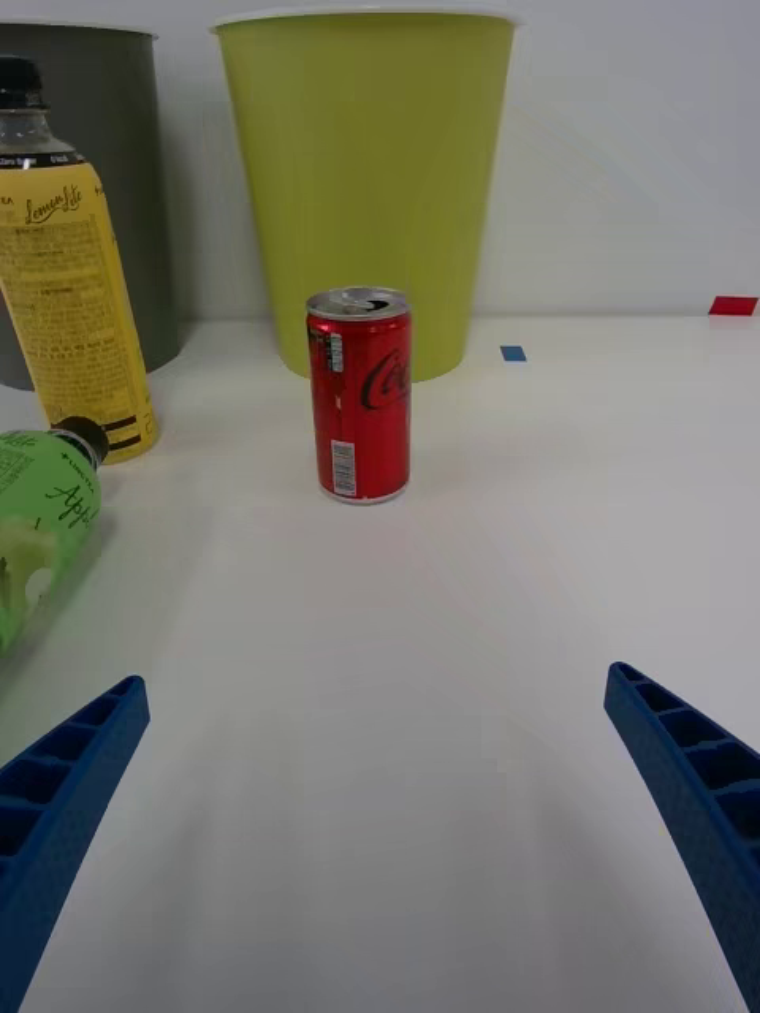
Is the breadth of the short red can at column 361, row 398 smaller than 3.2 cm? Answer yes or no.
no
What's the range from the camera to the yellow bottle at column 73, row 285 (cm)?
32.6 cm
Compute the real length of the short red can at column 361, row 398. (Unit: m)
0.111 m
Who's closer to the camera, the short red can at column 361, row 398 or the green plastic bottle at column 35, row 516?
the green plastic bottle
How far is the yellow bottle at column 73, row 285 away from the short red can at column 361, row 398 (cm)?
16.8 cm
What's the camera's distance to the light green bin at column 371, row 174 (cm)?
38.6 cm
